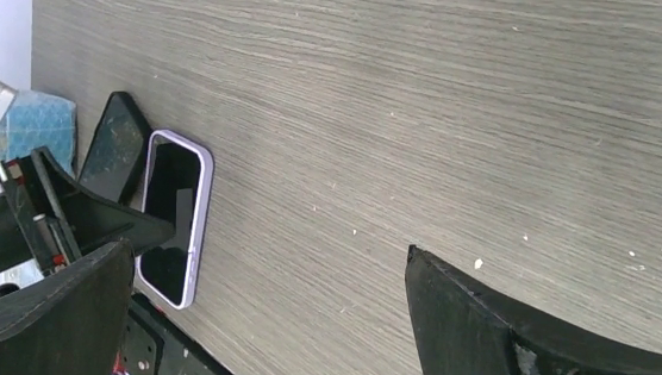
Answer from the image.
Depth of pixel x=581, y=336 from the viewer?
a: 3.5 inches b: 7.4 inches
a

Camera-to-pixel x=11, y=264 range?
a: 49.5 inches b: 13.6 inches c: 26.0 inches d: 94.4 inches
b

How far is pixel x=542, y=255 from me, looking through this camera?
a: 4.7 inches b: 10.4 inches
b

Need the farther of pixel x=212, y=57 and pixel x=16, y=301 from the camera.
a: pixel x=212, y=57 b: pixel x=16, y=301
a

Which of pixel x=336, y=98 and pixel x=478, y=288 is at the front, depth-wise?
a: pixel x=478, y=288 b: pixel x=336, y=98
a

